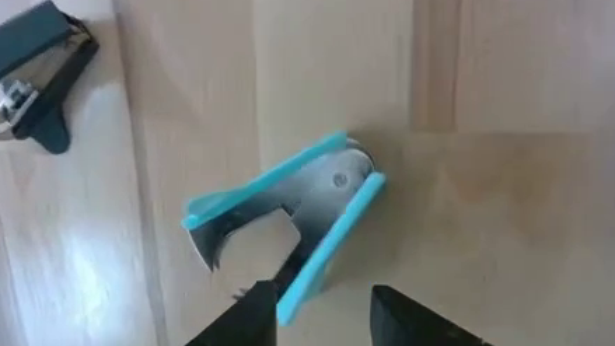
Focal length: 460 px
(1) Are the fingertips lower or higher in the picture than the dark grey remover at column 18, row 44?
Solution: lower
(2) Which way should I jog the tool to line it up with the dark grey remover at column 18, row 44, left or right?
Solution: left
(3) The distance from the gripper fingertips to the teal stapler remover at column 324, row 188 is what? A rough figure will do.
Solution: around 32 millimetres
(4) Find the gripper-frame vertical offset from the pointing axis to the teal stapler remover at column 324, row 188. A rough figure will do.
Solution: 23 millimetres up
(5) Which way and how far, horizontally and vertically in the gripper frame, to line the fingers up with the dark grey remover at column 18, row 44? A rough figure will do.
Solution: 89 millimetres left, 60 millimetres up
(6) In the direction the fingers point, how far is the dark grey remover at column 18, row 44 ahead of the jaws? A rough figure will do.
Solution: around 48 millimetres
